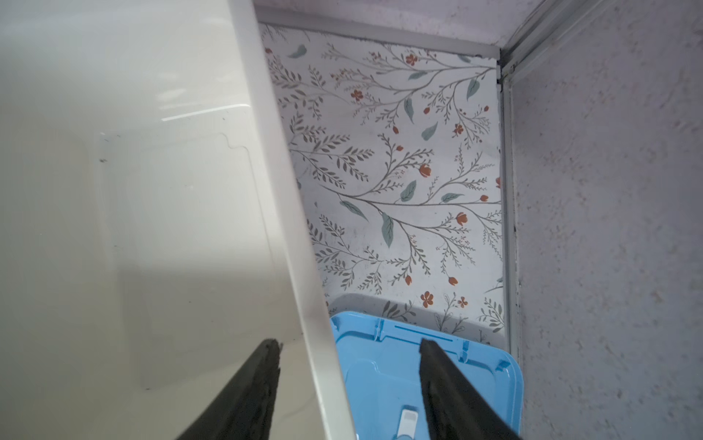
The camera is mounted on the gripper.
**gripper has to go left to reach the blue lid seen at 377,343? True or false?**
False

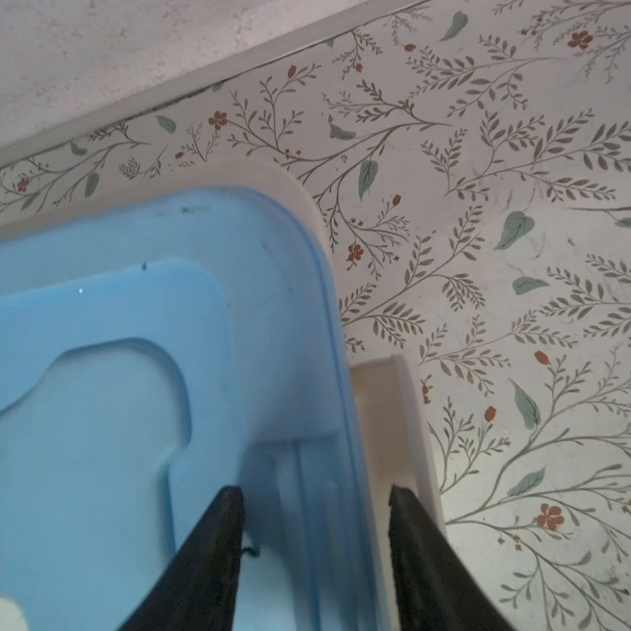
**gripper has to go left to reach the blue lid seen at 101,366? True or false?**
True

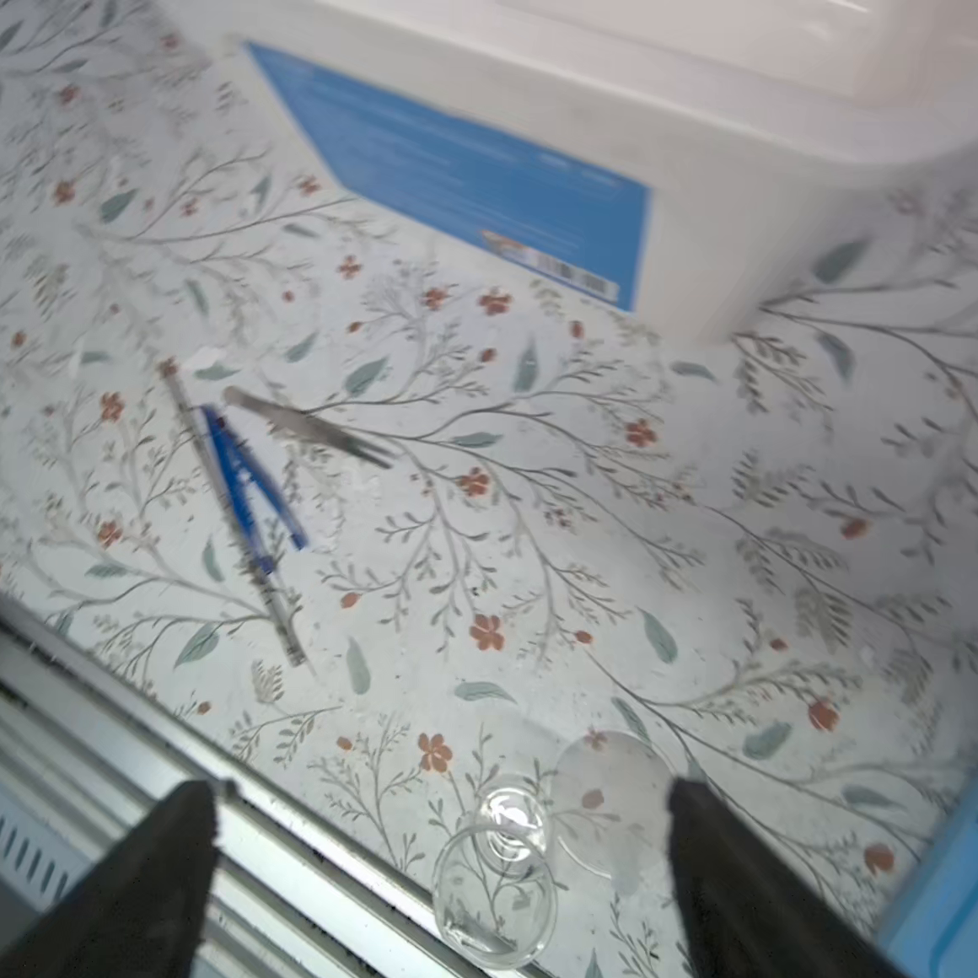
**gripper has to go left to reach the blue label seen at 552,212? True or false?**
False

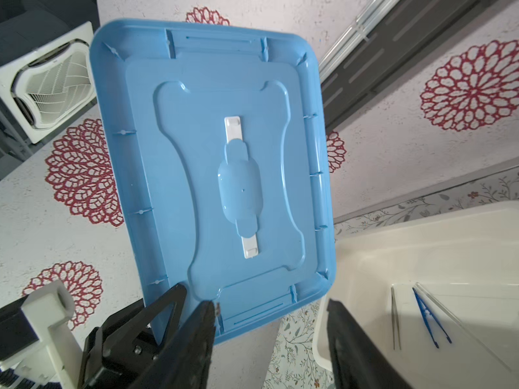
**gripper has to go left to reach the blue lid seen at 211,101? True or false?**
True

